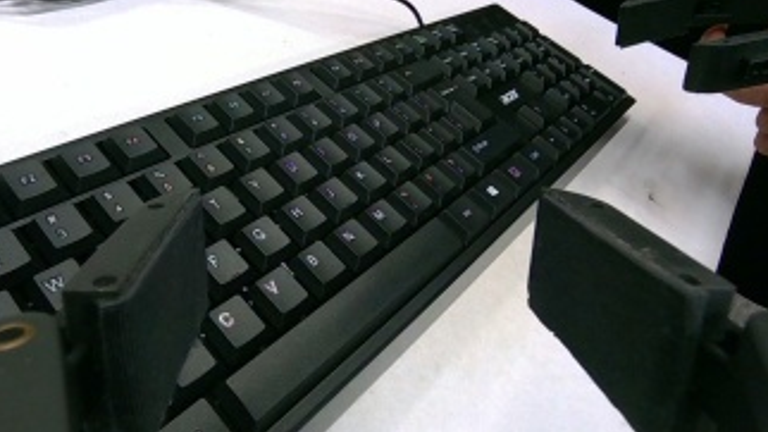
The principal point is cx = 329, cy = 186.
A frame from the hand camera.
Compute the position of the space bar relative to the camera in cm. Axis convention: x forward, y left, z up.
[14.7, 1.9, -5.8]
